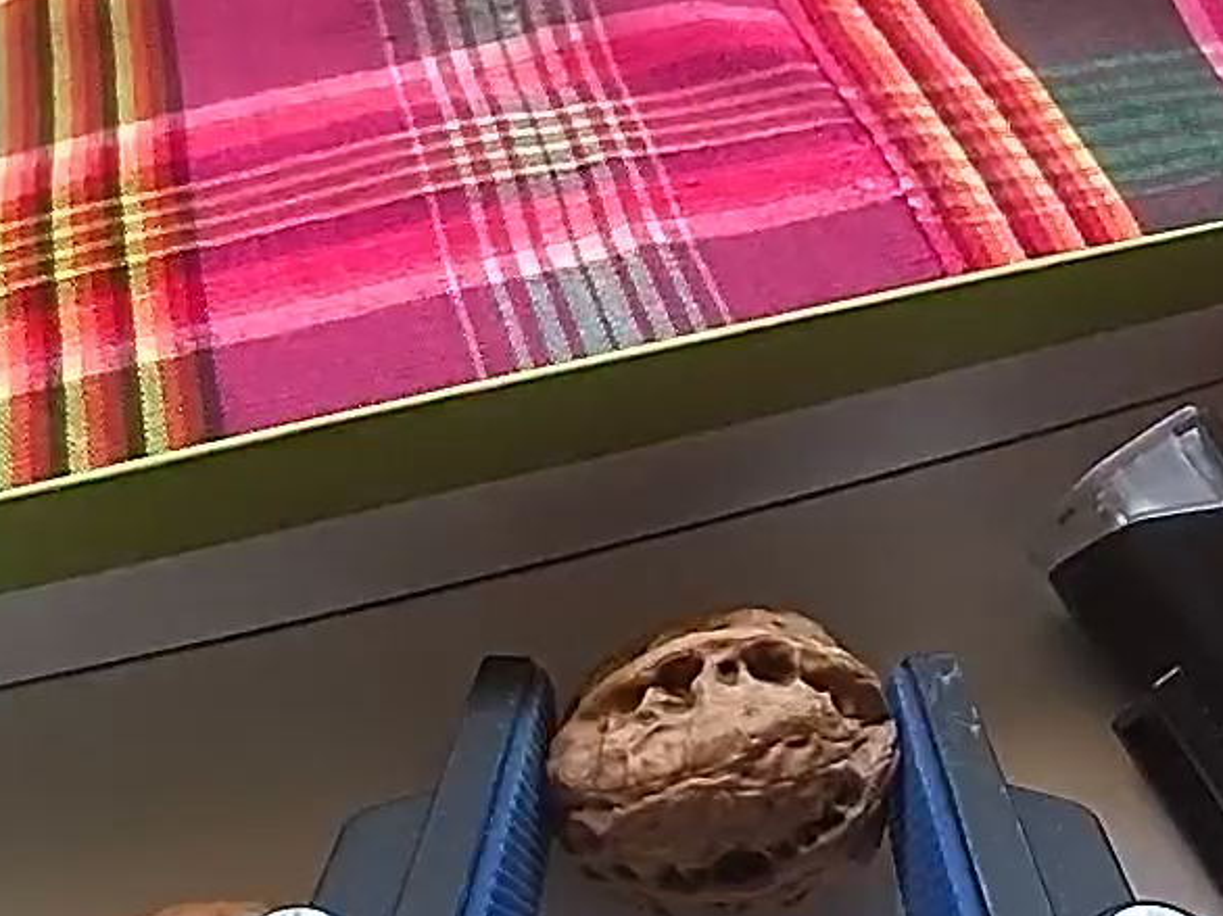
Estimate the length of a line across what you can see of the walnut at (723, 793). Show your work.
True span ≈ 2.7 cm
Edges: (718, 614), (727, 911)
Apparent span = √((727 − 718)² + (911 − 614)²) = 297 px
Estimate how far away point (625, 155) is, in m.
0.178
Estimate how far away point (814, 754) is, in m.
0.105
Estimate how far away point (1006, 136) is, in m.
0.190
